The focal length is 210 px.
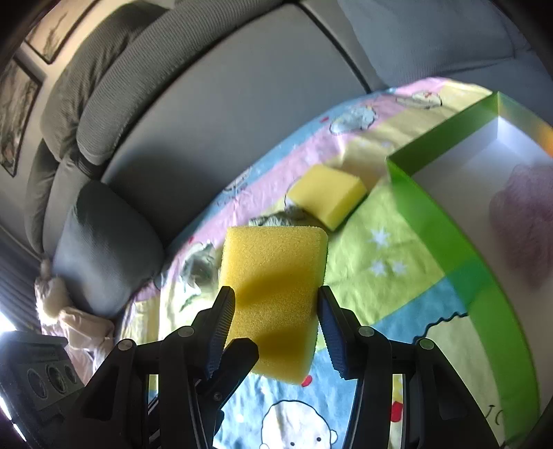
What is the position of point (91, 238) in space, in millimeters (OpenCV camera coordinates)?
(-478, 5, 403)

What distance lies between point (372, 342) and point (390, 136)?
0.302 m

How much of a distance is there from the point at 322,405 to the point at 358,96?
2.014 feet

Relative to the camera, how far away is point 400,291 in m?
0.160

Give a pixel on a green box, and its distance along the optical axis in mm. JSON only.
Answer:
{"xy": [449, 235], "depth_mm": 101}

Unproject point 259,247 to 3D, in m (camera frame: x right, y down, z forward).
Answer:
(-0.009, 0.006, 0.124)

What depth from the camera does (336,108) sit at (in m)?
0.433

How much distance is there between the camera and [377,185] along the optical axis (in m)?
0.230

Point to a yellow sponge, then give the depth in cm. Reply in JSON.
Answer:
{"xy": [272, 276], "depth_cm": 11.7}

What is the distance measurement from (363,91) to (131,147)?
654 mm

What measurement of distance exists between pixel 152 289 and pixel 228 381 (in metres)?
0.532

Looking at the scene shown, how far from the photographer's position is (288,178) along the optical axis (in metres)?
0.370

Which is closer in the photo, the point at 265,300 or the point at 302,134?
the point at 265,300

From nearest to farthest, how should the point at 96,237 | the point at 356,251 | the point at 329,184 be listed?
the point at 356,251
the point at 329,184
the point at 96,237

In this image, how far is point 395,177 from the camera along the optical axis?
0.145 metres

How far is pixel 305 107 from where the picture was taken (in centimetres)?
45.4

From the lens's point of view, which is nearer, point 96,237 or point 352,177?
point 352,177

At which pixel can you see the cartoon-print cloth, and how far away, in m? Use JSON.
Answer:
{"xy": [373, 294], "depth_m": 0.174}

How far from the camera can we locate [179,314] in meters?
0.363

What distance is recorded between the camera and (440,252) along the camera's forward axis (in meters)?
0.129
